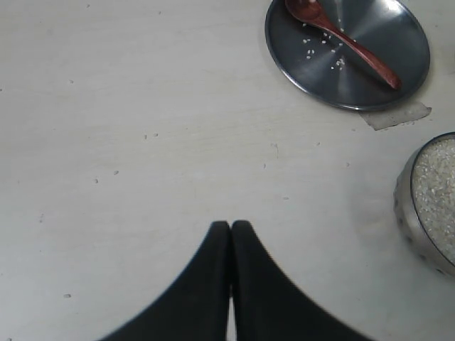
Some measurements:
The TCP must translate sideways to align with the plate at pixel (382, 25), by 20.1cm right.
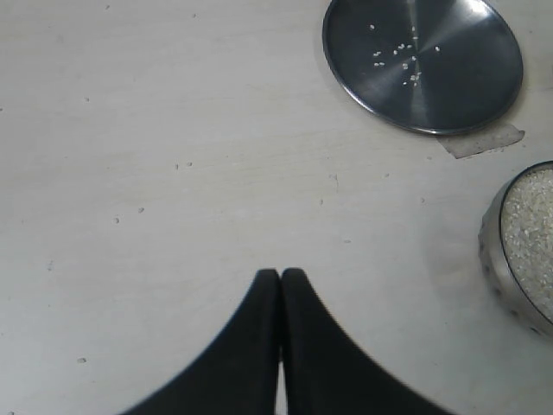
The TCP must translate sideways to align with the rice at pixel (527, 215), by 18.6cm right.
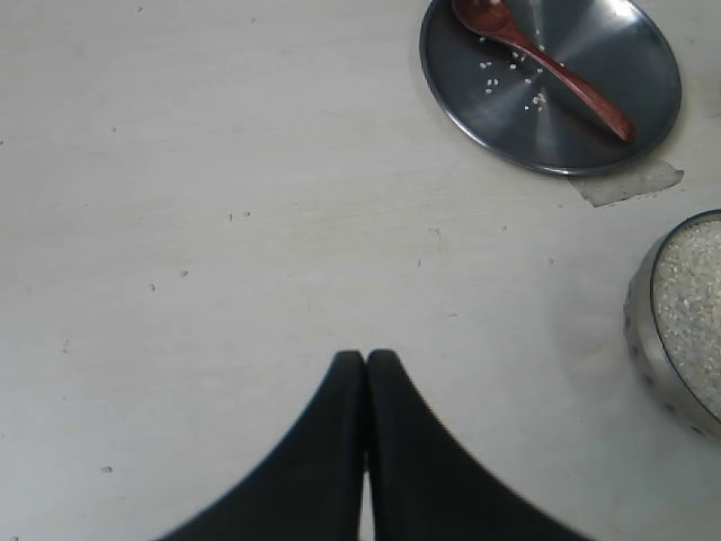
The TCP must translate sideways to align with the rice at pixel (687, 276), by 18.7cm right.
